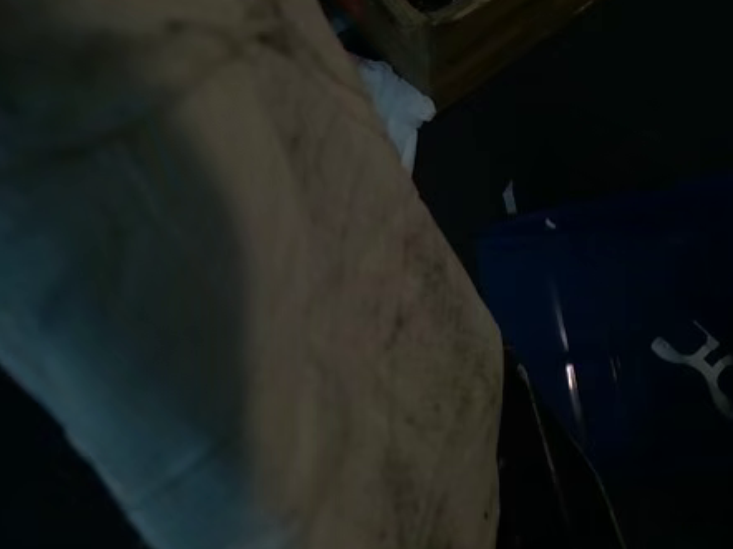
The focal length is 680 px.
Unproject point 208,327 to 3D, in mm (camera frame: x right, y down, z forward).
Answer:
(-23, 8, 95)

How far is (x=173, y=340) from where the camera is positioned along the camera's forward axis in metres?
0.093

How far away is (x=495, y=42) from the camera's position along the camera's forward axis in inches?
23.99

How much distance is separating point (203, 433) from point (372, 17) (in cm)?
56.7

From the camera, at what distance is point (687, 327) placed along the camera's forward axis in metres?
0.599

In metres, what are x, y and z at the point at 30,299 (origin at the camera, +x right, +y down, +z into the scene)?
(-0.043, 0.003, 0.085)

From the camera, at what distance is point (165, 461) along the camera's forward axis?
0.255 feet

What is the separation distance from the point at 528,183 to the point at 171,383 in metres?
0.594

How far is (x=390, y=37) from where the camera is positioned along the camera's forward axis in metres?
0.598

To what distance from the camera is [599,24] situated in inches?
26.75

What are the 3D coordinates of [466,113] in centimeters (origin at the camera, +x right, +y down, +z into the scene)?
(9.9, -16.0, 66.6)

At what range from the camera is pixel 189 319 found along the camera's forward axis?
94mm

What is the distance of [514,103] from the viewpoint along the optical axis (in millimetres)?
665

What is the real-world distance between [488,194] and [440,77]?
0.401 feet

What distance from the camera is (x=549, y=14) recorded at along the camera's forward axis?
25.07 inches
